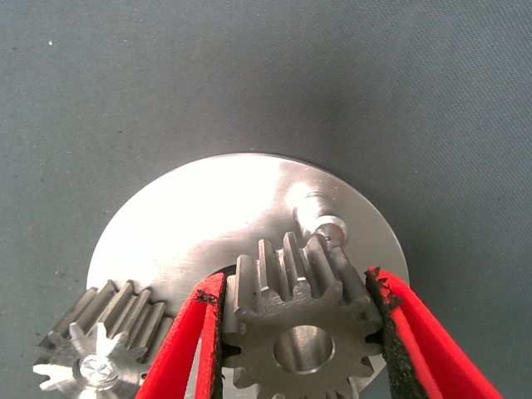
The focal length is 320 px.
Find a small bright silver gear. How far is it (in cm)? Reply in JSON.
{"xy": [302, 313], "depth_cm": 7.6}
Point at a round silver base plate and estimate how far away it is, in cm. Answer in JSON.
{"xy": [185, 228], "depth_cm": 12.7}
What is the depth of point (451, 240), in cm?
13.9
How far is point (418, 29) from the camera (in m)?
0.115
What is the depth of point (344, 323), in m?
0.077
